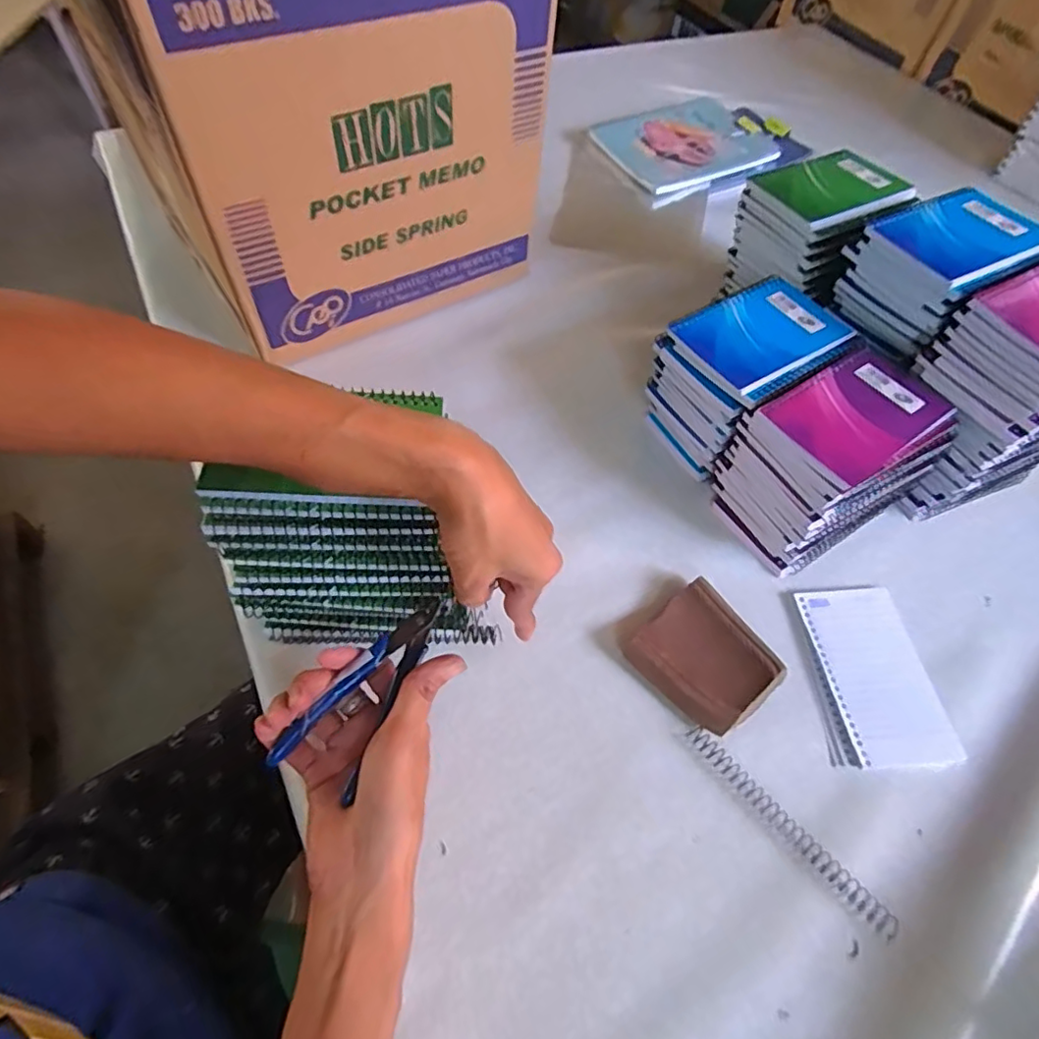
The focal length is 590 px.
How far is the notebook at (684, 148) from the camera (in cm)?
80.6
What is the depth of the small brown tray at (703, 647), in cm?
42.2
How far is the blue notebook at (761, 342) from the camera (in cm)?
46.3
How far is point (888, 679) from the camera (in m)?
0.43
